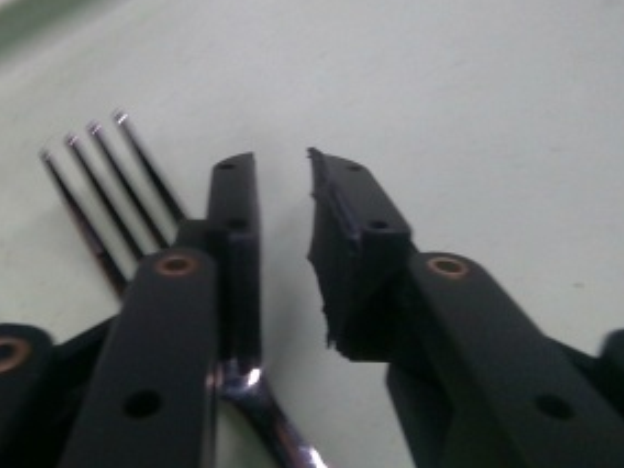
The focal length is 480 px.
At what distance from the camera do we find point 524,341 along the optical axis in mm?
66

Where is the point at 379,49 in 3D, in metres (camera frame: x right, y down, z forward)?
(0.018, -0.050, 0.134)

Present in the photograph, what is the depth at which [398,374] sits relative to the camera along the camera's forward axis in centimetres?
8.4

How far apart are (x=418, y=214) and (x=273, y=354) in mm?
53

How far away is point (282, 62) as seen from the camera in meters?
0.123

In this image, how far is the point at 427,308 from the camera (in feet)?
0.234

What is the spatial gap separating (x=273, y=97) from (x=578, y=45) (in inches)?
4.03

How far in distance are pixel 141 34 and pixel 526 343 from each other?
103 millimetres

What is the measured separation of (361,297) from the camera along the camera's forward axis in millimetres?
83

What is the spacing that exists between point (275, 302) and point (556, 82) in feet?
0.362

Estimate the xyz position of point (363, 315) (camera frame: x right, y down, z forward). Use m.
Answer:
(0.009, 0.014, 0.085)

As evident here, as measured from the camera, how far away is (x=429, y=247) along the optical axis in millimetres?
130

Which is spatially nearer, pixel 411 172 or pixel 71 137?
pixel 71 137

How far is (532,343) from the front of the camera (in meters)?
0.065

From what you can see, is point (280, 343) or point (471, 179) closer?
point (280, 343)

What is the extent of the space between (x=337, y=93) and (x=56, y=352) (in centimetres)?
9.5

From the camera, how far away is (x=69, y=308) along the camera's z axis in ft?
0.318

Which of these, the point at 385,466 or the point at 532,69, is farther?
the point at 532,69

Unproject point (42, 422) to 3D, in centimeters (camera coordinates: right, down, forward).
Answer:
(-3.3, 2.3, 5.4)

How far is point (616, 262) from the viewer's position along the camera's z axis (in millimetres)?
152

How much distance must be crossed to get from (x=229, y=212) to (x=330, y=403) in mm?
58

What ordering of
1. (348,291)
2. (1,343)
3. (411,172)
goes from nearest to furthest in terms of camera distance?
(1,343), (348,291), (411,172)

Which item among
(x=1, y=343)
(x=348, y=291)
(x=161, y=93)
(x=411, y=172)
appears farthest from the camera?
(x=411, y=172)
